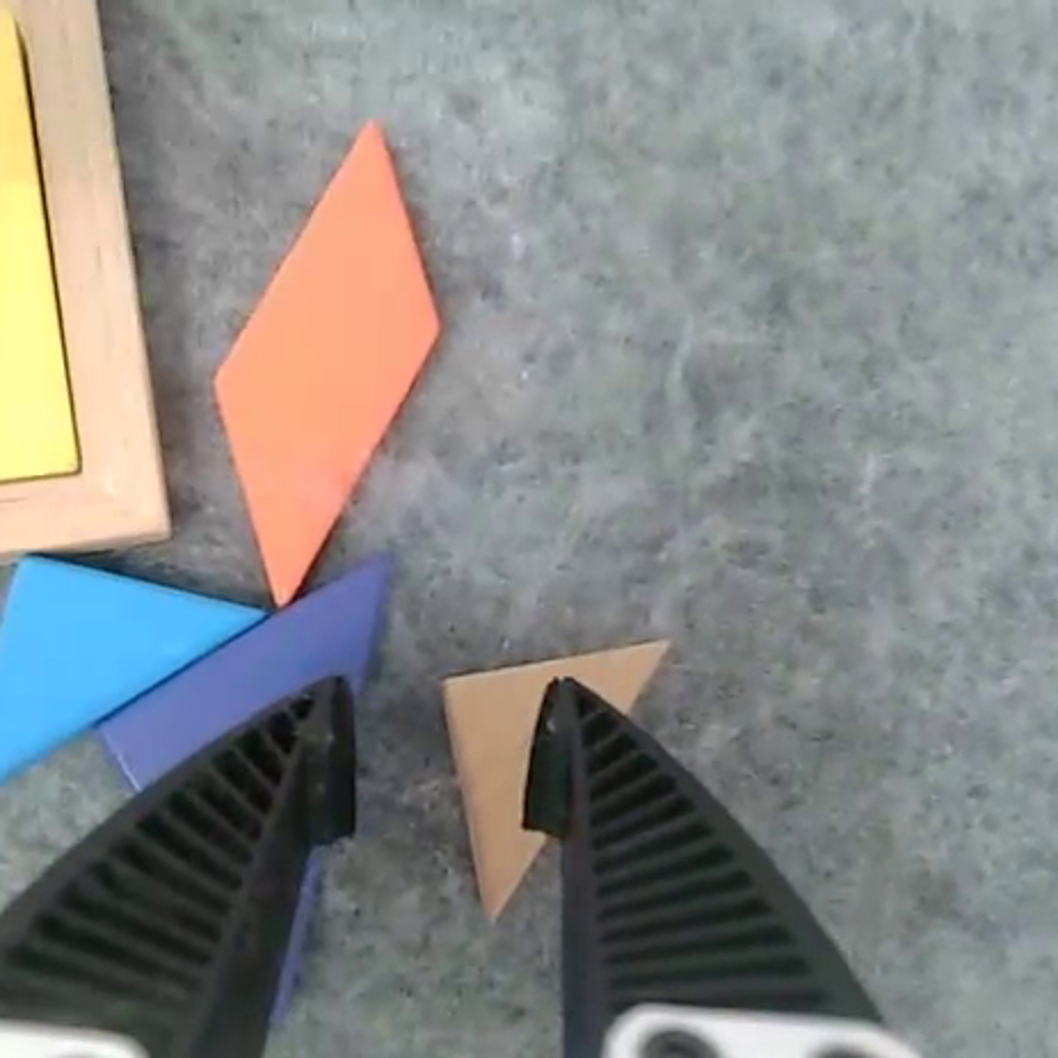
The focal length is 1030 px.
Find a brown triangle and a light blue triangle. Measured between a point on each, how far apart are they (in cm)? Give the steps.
Brown triangle: at (492, 707), depth ≈ 15.3 cm
Light blue triangle: at (85, 638), depth ≈ 14.3 cm
Gap in the image plane ≈ 5.8 cm
Depth gap = 15.3 - 14.3 = 1.0 cm
Distance = √(gap in the image plane² + depth gap²) = √(5.8² + 1.0²) = 5.9 cm
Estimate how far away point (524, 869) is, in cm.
15.0
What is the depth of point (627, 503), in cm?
16.5
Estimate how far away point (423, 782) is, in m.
0.154
